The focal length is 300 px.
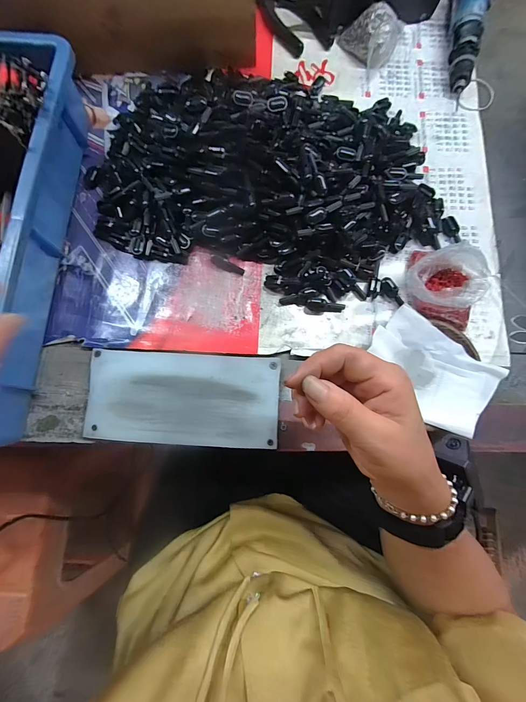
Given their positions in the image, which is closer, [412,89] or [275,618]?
[275,618]

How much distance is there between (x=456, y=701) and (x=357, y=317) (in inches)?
11.50

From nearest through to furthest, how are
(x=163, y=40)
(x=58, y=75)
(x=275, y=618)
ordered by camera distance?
(x=275, y=618), (x=58, y=75), (x=163, y=40)

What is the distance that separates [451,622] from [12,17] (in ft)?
2.460

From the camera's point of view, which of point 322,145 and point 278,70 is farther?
point 278,70

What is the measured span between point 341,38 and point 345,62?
31mm

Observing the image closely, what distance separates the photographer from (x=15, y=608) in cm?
44.4

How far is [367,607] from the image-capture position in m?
0.249

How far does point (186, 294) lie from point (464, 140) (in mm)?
408

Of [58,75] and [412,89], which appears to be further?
[412,89]

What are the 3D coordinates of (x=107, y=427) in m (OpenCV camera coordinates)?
(-0.157, 0.077, 0.306)

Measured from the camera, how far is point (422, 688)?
0.184 m

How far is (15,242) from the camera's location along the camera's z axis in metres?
0.272

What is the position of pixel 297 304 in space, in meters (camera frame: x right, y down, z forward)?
(0.039, -0.053, 0.343)

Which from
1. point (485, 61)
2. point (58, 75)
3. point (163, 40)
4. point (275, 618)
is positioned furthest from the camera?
point (485, 61)

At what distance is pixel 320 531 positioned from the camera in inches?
14.01

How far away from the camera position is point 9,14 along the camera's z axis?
0.333 metres

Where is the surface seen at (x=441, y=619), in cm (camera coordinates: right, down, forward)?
(15.8, 23.8, 26.9)

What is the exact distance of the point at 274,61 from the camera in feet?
1.350

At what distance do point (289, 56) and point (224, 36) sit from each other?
9.1 centimetres

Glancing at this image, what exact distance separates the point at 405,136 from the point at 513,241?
18.9 centimetres

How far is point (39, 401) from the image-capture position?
1.054ft

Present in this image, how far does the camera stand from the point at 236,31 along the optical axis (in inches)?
14.65
